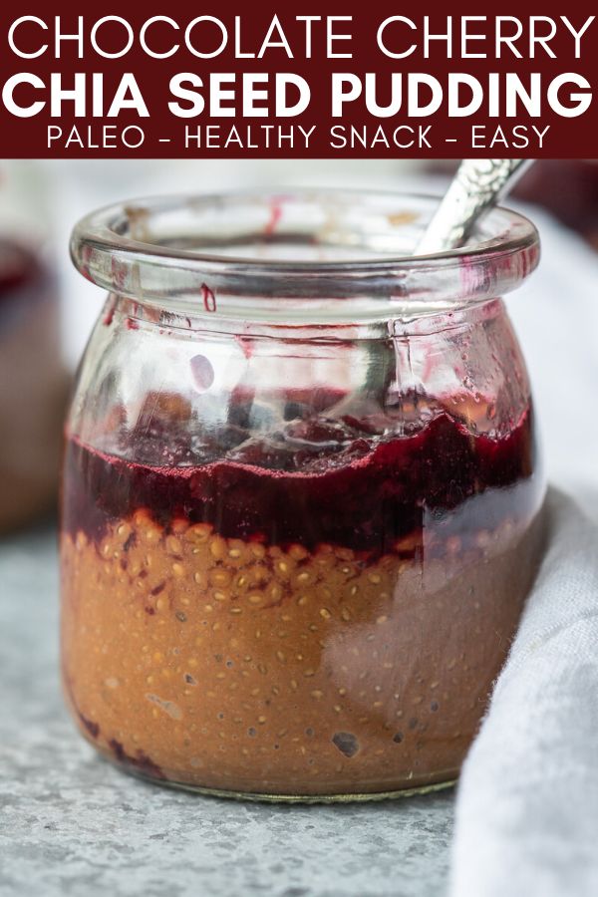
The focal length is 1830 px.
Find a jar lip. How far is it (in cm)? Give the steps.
Position in the image: (314, 283)
Endpoints: (71, 247), (537, 259)
Apparent span = sqrt((537 - 71)^2 + (259 - 247)^2) = 466 px
Actual span ≈ 6.4 cm
Depth = focal length * actual span / apparent span = 1830 * 6.4 / 466 = 25.1 cm
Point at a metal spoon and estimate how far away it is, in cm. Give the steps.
Position in the image: (469, 200)
Endpoints: (420, 254), (508, 158)
Apparent span = sqrt((508 - 420)^2 + (254 - 158)^2) = 130 px
Actual span ≈ 1.9 cm
Depth = focal length * actual span / apparent span = 1830 * 1.9 / 130 = 26.7 cm
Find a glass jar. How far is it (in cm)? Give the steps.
Position in the image: (295, 490)
Endpoints: (275, 794), (320, 191)
Apparent span = sqrt((320 - 275)^2 + (794 - 191)^2) = 605 px
Actual span ≈ 8.3 cm
Depth = focal length * actual span / apparent span = 1830 * 8.3 / 605 = 25.1 cm
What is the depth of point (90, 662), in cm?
26.5
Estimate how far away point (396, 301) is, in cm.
24.2
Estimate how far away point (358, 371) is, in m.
0.25
